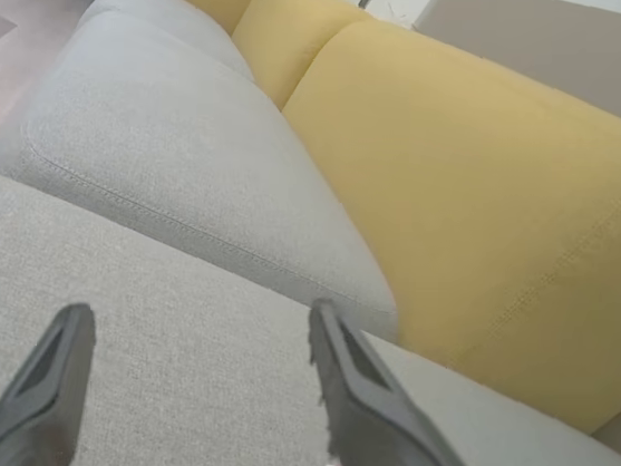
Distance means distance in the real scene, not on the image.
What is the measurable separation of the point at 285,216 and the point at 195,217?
14.8 cm

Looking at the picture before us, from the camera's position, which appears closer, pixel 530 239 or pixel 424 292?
pixel 530 239

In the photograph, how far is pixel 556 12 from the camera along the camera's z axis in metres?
1.39

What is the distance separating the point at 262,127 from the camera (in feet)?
3.50

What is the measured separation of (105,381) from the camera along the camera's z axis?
0.25 metres

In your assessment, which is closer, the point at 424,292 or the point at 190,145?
the point at 190,145

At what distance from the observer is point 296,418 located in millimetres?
322

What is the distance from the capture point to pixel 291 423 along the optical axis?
12.42 inches

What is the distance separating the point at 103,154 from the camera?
1.900 ft

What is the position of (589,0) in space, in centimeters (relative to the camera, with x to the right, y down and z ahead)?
(72.7, -61.6, 164.0)

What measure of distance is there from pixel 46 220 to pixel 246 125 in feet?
2.19

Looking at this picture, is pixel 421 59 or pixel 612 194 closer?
pixel 612 194

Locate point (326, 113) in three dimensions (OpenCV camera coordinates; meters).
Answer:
(0.033, -0.292, 1.391)

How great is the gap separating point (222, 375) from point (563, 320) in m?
0.53

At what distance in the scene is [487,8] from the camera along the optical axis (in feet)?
5.37

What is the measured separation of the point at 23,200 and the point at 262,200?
1.190 ft

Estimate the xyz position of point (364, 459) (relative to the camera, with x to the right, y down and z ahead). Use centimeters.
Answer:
(0.8, 3.4, 8.1)

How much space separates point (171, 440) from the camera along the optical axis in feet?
0.81

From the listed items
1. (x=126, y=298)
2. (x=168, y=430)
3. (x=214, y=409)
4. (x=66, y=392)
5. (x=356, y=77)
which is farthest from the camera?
(x=356, y=77)

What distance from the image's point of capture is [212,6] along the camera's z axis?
8.763 feet

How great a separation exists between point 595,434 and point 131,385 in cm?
81.7

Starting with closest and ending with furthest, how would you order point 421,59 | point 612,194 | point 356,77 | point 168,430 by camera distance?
1. point 168,430
2. point 612,194
3. point 421,59
4. point 356,77

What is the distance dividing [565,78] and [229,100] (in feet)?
2.34
